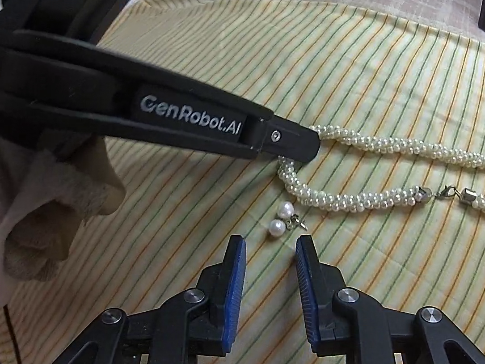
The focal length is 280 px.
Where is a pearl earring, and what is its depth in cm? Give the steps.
Location: (287, 215)
Opposite edges: (282, 203), (288, 230)
Apparent span = sqrt((288 - 282)^2 + (230 - 203)^2) = 28 px
Actual span ≈ 1.3 cm
Depth = focal length * actual span / apparent span = 280 * 1.3 / 28 = 13.0 cm
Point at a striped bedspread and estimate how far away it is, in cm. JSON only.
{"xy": [369, 72], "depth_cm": 16.9}
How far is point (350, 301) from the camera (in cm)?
7.1
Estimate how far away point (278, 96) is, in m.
0.176
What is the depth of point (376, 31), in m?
0.189
